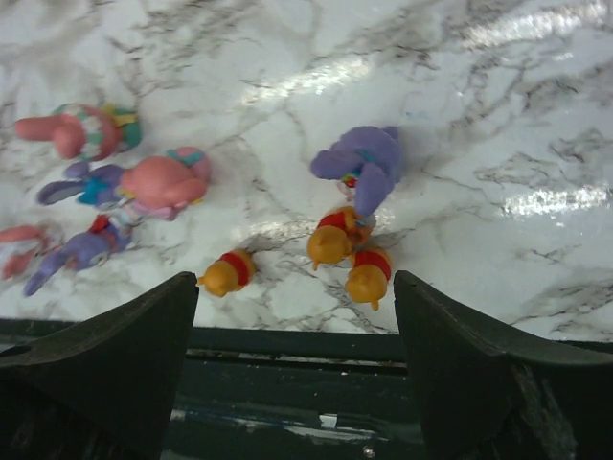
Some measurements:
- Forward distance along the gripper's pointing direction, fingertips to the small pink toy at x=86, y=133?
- 13.5cm forward.
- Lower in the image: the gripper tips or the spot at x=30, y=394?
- The spot at x=30, y=394 is lower in the image.
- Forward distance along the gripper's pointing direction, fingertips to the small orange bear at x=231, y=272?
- 7.2cm forward.
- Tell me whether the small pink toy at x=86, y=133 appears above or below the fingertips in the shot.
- The small pink toy at x=86, y=133 appears above the fingertips in the shot.
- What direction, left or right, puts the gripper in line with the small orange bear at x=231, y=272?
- Left, as far as I can tell.
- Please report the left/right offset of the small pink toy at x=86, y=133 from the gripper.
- 14.4cm left, more or less.
